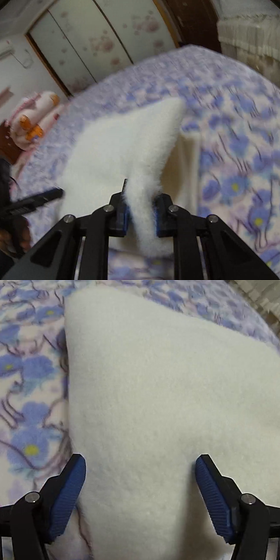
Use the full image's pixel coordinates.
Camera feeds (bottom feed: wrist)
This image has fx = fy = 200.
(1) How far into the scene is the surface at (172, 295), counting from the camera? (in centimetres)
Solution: 43.0 centimetres
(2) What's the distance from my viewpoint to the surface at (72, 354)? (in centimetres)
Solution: 17.3 centimetres
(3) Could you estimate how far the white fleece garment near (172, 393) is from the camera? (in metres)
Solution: 0.156 metres
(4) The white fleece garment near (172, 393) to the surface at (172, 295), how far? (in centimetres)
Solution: 39.9 centimetres
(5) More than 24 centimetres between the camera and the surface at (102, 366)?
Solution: Nope
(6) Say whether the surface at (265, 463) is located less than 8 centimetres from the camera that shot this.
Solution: Nope
